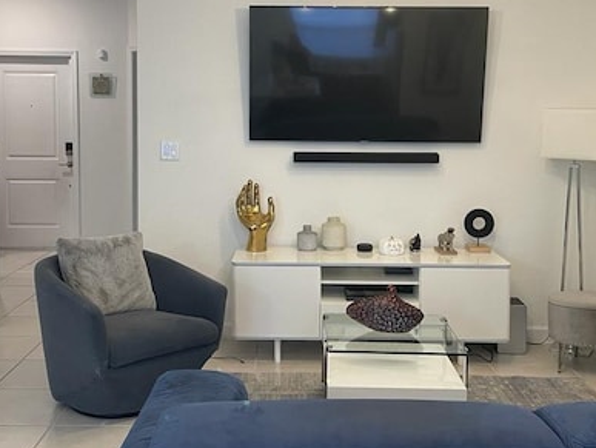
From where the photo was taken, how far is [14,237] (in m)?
7.78

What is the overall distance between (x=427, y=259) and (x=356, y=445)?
2.92 m

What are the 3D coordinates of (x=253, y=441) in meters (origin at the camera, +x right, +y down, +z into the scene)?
(-0.09, 0.45, 1.57)

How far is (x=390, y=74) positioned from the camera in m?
4.50

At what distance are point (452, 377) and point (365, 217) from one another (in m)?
1.63

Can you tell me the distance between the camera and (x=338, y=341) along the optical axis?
3426mm

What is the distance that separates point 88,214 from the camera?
7.66 meters

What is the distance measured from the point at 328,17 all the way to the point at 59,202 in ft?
14.2

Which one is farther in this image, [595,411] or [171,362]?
[171,362]

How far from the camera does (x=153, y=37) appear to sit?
14.9 feet

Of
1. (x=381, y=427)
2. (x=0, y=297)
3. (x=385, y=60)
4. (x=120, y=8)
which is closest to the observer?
(x=381, y=427)

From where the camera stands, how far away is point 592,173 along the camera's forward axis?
15.2ft

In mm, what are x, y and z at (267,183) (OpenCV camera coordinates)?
(-198, -259, 4683)

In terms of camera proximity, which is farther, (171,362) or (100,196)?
(100,196)

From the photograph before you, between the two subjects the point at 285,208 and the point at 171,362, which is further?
the point at 285,208

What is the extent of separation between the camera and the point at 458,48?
447 centimetres

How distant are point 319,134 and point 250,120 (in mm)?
445

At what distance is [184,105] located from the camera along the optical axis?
15.1 feet

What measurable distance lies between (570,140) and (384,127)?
1.10 metres

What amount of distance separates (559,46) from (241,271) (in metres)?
2.43

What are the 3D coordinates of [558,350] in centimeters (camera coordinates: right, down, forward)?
(154, 74, 441)

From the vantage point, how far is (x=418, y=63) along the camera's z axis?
448 cm

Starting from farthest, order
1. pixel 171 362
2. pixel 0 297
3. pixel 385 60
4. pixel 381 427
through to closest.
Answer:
1. pixel 0 297
2. pixel 385 60
3. pixel 171 362
4. pixel 381 427
